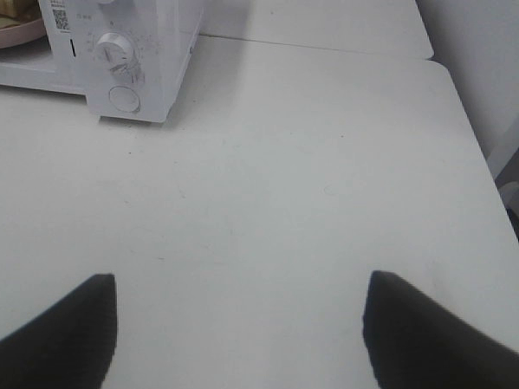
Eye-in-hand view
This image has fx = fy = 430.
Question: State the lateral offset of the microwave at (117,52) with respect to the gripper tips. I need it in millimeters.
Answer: left 118

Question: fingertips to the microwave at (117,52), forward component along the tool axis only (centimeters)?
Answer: 36.2

